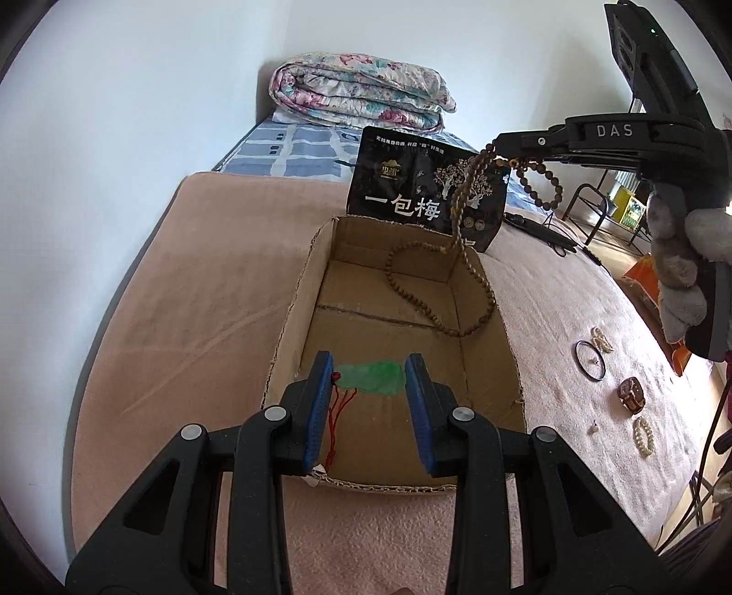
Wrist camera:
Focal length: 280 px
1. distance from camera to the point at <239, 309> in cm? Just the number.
26.0
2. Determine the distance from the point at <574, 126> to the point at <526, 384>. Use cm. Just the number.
25.5
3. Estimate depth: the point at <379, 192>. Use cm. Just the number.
36.4
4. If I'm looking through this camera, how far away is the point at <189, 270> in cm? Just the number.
28.0
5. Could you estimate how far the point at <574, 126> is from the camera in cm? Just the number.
9.7
